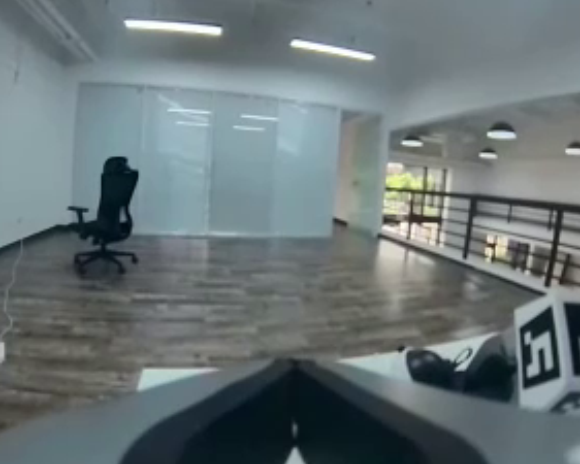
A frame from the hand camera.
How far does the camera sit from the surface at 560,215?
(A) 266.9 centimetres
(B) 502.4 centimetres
(A) 266.9 centimetres
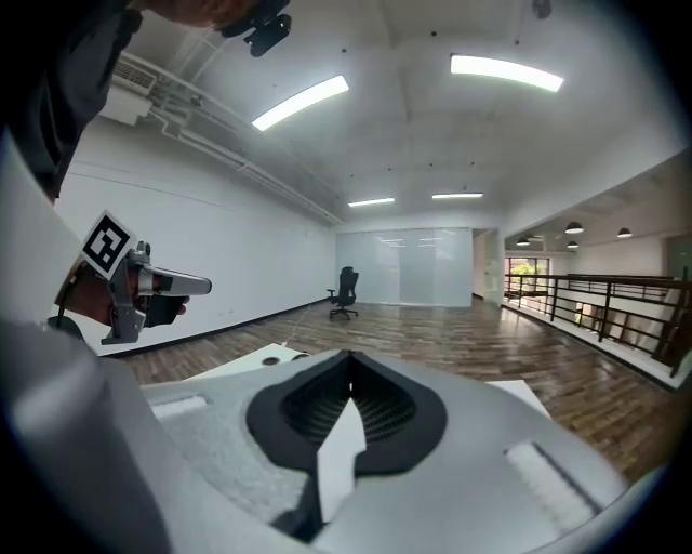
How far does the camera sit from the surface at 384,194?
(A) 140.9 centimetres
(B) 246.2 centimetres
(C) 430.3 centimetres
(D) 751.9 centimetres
(C) 430.3 centimetres
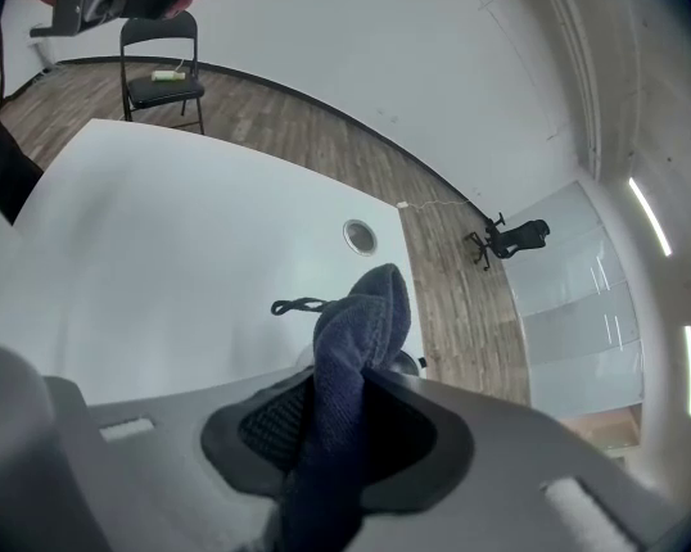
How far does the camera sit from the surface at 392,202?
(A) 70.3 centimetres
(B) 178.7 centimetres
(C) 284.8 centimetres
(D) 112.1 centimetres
(B) 178.7 centimetres
